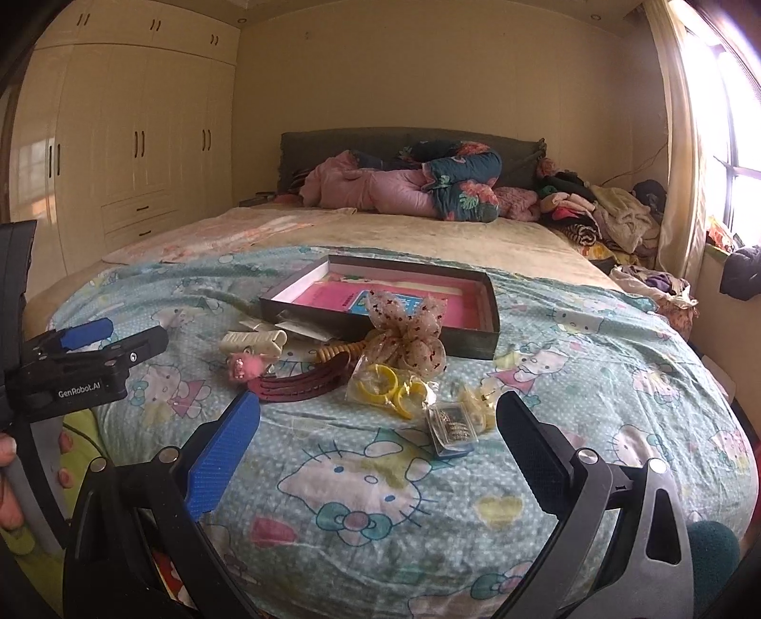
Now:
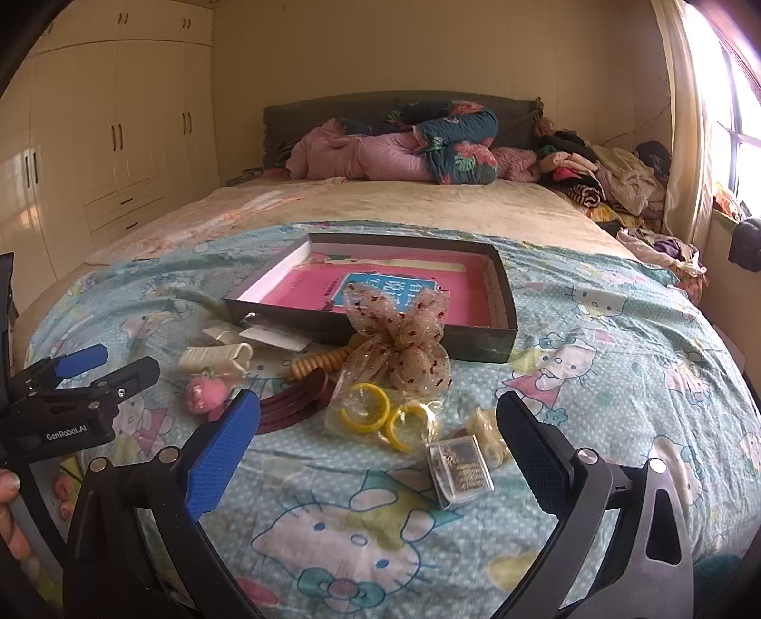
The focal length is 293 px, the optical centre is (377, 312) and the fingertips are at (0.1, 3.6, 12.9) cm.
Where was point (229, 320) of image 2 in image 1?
[261, 317]
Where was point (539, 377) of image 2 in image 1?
[517, 371]
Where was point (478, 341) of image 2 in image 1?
[468, 341]
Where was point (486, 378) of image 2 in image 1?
[473, 369]
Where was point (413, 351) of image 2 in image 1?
[417, 343]
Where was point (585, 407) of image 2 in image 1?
[556, 395]
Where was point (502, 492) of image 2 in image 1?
[486, 451]
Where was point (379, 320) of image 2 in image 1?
[392, 319]
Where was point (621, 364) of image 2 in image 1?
[590, 368]
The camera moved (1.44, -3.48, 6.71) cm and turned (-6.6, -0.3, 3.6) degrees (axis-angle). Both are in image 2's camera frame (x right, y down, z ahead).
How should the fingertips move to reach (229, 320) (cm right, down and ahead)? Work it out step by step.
In image 1: (261, 317)
Lens distortion: too large to triangulate
Estimated depth: about 31.1 cm
Right of the camera: about -17.2 cm
Down from the camera: about 1.0 cm
From the fingertips = (right, down, depth) - fingertips = (-17.2, 1.0, 31.1) - (0.1, 3.6, 12.9) = (-17.3, -2.6, 18.2) cm
If I closed now, would that point be between the fingertips? no
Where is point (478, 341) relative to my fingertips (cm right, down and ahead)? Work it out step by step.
In image 1: (468, 341)
Lens distortion: small
With the camera's turn undone = (468, 341) rotated by (6.6, 0.3, -3.6) degrees = (470, 301)
Parallax in y = 301 - 341 = -40 px
Pixels from centre = 301 - 312 = -11 px
Depth = (focal length * move down - pixels from centre * move ahead) / parallax = (293 * (-3.48) - (-11) * 6.71) / (-40) = (-1019.64 - (-73.81)) / (-40) = -945.83 / (-40) = 23.6 cm
Right of the camera: about 8.5 cm
Down from the camera: about 2.5 cm
From the fingertips = (right, down, depth) - fingertips = (8.5, 2.5, 23.6) - (0.1, 3.6, 12.9) = (8.4, -1.1, 10.7) cm
If I closed now, would that point be between the fingertips? no
